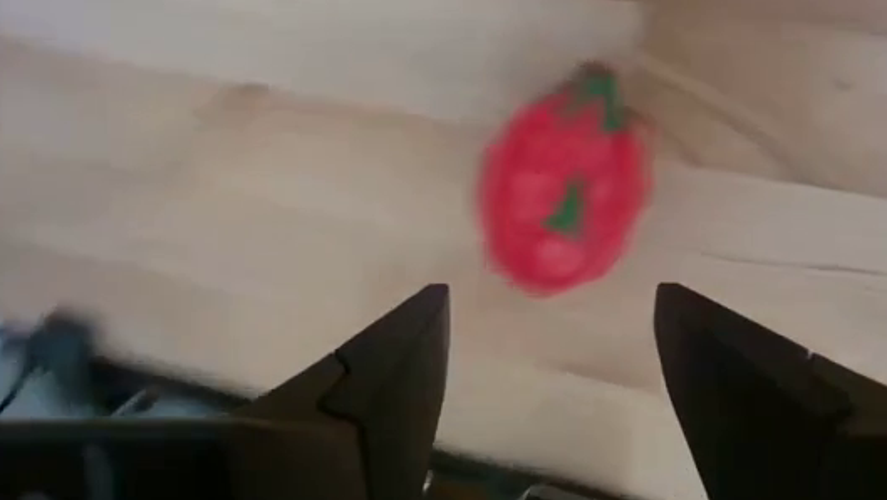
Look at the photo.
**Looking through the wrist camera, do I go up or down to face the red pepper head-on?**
Up, toward the red pepper.

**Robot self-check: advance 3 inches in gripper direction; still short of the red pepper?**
nope

